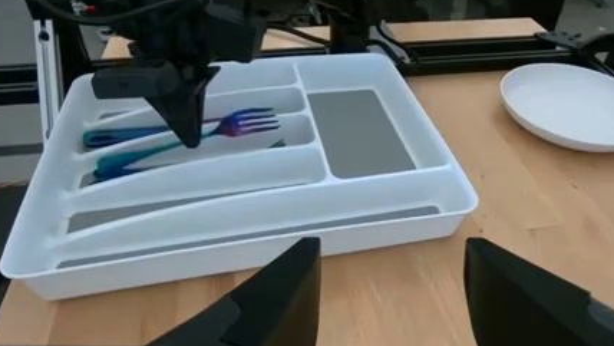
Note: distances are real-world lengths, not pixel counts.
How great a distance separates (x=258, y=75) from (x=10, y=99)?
31.4cm

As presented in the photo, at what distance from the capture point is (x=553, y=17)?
2369 millimetres

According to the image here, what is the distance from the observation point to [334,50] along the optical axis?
0.645m

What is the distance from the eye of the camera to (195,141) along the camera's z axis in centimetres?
46.4

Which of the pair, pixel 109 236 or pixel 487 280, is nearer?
pixel 487 280

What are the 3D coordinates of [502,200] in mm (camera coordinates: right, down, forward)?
(204, 28, 466)

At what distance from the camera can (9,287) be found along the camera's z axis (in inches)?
15.88

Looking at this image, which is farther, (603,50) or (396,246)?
(603,50)

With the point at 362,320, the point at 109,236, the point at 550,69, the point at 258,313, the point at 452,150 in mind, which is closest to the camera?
the point at 258,313

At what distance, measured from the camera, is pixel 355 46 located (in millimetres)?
633

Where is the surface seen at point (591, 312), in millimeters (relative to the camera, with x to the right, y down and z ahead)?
(43, 21, 66)

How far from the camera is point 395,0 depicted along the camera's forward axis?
89.44 inches

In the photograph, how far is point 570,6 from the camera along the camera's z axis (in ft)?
9.858

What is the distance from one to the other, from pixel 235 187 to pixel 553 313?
406 mm

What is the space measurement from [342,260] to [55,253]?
0.243m

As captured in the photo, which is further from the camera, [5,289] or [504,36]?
[504,36]

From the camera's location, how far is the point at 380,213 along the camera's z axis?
447 millimetres

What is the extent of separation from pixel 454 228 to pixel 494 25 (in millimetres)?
521

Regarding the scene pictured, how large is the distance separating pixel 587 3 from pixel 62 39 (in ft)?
11.475

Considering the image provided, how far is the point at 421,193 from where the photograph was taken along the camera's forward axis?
17.45 inches

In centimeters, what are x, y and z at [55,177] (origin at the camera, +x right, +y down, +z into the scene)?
(-23.6, 0.4, 45.8)

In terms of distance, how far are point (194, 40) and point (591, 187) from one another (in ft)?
1.414

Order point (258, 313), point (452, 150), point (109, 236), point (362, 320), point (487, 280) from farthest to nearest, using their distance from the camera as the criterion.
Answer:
point (452, 150), point (109, 236), point (362, 320), point (487, 280), point (258, 313)
